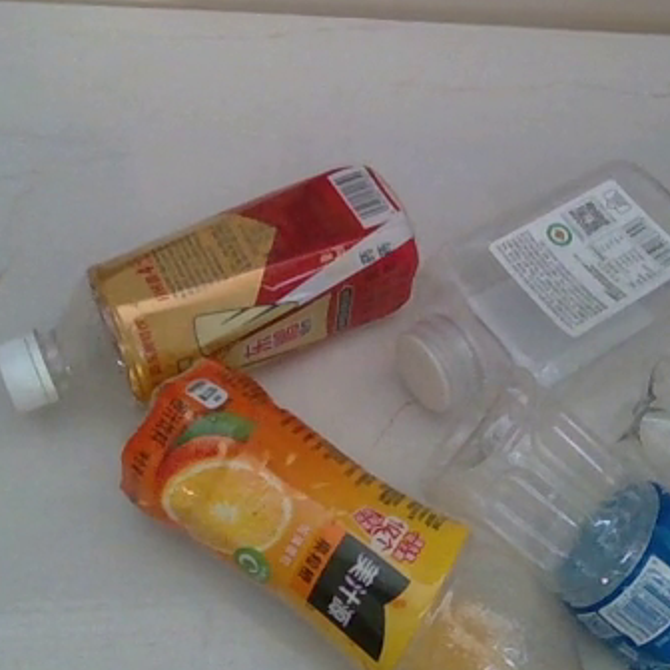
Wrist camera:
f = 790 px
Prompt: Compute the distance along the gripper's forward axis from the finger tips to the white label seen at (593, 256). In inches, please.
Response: approximately 10.3 in

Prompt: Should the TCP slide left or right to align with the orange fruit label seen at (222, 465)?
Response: left

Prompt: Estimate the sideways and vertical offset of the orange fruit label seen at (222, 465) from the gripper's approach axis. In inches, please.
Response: left by 2.1 in; down by 4.8 in

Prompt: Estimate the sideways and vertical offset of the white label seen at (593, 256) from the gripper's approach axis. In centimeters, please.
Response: right by 10.6 cm; down by 9.5 cm

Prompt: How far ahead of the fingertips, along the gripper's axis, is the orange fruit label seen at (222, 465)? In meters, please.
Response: approximately 0.147 m

